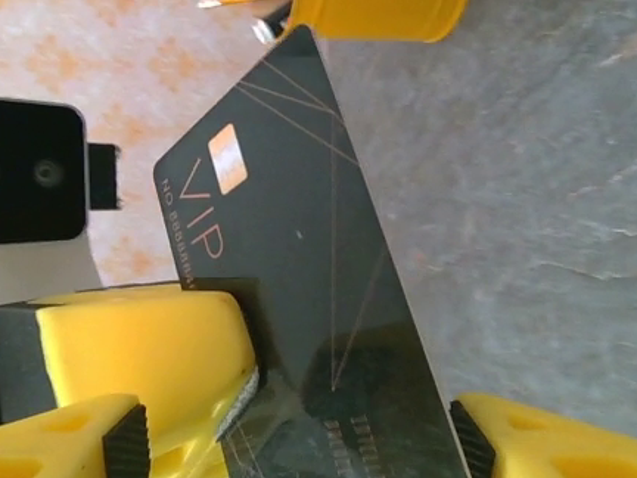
> How much larger is the depth of pixel 534,47 than that of the dark credit card located at 288,267?
21.6 cm
> Using depth, how far is the dark credit card located at 288,267 from pixel 574,440?
4.7 cm
> Is pixel 151,192 set back farther from the camera than pixel 233,446? True or false?
True
> how far away is pixel 540,104 from the camera in this shot
31.2 cm
> Now find how far pixel 261,282 is from pixel 540,104.
26.0 cm
> Estimate the distance that separates pixel 289,130 and pixel 534,47.
26.5 cm
